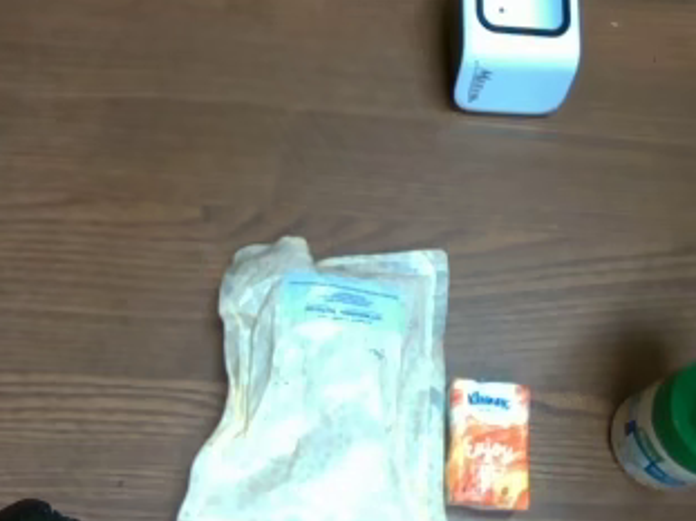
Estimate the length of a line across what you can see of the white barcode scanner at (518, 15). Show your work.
True size ~ 9.3 cm
Opposite edges: (453, 15), (578, 15)
Size in the image = 578 - 453 = 125 px
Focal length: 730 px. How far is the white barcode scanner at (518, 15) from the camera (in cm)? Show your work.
Distance from the camera = focal length * true size / size in the image = 730 * 9.3 / 125 = 54.3 cm
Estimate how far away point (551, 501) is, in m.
0.46
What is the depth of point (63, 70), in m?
0.51
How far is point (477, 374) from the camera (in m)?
0.48
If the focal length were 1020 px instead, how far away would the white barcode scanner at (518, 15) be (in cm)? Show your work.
Distance from the camera = focal length * true size / size in the image = 1020 * 9.3 / 125 = 75.9 cm
